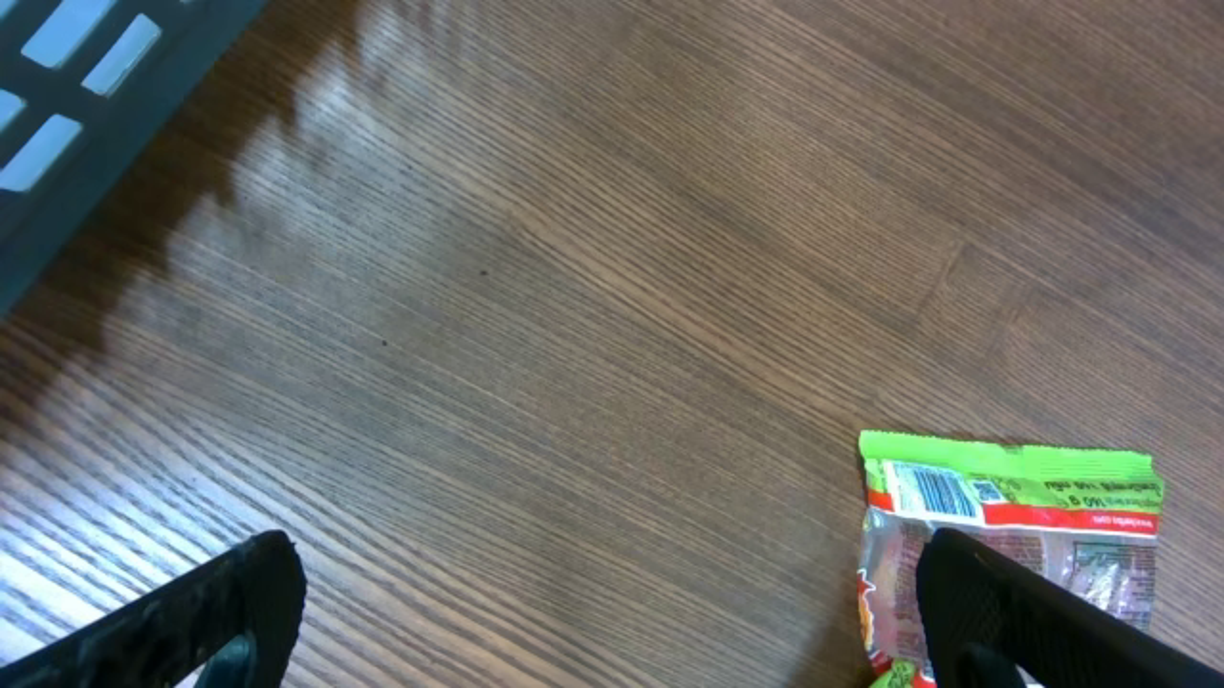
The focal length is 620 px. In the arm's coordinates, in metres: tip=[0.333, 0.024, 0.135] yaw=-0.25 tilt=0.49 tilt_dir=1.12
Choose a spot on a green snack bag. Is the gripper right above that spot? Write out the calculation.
Green snack bag: pixel (1056, 503)
Where the gripper would land: (571, 441)
Offset right in the image: about 0.207 m
Offset up in the image: about -0.028 m
Image right, in the arm's axes = (cos(yaw), sin(yaw)) = (cos(-0.25), sin(-0.25)) = (0.969, -0.247)
Image up, in the arm's axes = (-sin(yaw), cos(yaw)) = (0.247, 0.969)
Move = offset right * image right + offset up * image up = 0.207 * (0.969, -0.247) + (-0.028) * (0.247, 0.969) = (0.194, -0.078) m
Goal = tip + move = (0.333, 0.024) + (0.194, -0.078) = (0.527, -0.054) m
Distance to move = sqrt(0.194^2 + (-0.078)^2) = 0.209 m
Lined up (within 0.02 m)? 0.209 >= 0.02, so no
